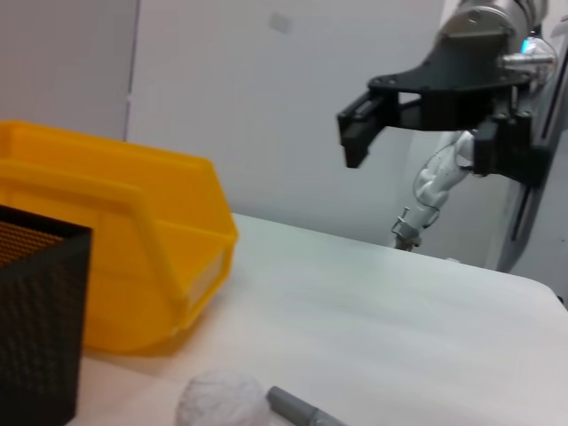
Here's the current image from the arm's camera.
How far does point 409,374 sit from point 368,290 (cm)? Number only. 15.7
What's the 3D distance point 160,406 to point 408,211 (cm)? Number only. 177.0
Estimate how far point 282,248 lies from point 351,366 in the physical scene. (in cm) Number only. 25.5
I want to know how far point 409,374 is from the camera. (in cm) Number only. 40.1
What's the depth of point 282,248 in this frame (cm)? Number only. 63.8
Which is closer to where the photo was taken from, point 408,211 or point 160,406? point 160,406
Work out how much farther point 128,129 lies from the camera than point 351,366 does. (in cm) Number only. 39.4
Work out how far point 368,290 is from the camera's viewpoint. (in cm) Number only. 55.2
